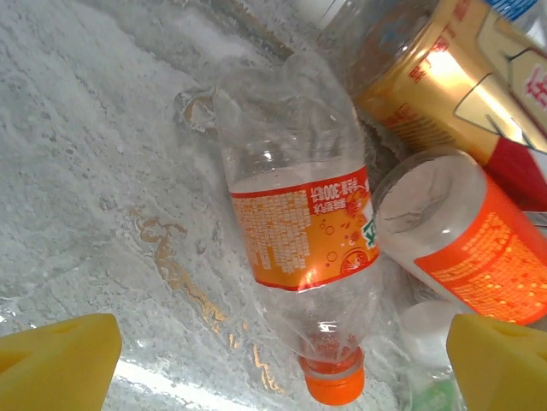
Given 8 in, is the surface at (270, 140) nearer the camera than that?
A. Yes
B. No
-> A. Yes
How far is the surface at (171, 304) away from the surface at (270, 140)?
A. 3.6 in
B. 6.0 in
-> A. 3.6 in
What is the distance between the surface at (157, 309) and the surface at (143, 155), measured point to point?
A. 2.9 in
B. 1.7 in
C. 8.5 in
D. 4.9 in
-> A. 2.9 in
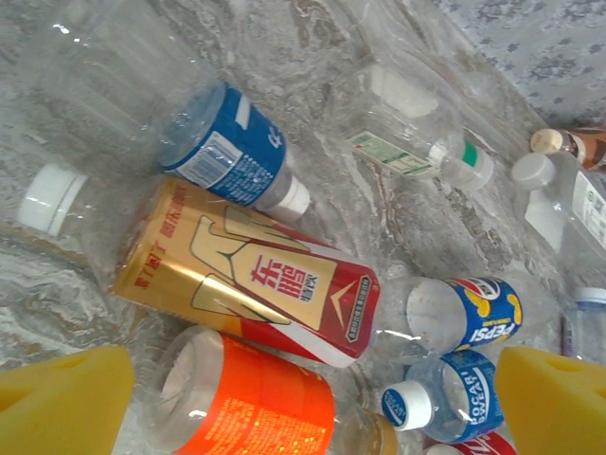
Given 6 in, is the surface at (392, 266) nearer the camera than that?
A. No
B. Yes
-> A. No
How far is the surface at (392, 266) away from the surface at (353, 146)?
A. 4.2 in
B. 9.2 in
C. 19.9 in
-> A. 4.2 in
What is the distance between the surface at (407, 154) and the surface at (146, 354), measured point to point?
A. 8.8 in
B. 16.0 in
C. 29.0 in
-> A. 8.8 in
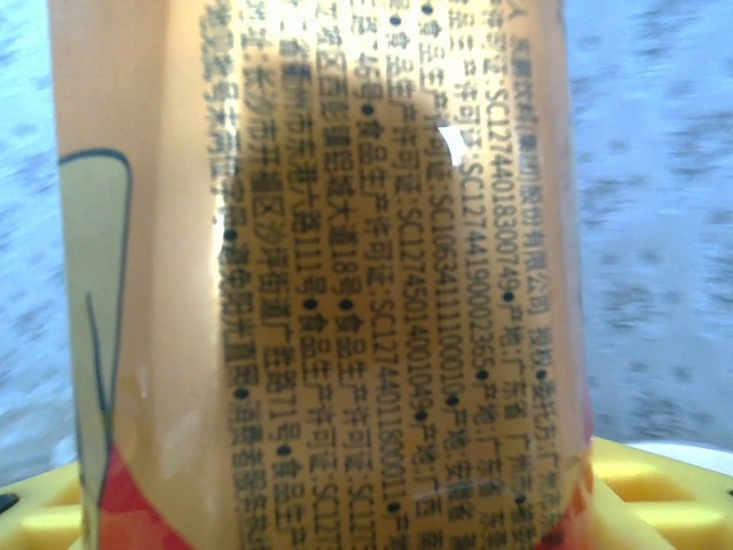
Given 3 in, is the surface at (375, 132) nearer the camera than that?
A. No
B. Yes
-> B. Yes
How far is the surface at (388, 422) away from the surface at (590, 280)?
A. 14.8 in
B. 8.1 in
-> A. 14.8 in
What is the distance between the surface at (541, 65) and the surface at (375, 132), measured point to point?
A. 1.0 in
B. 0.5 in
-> A. 1.0 in
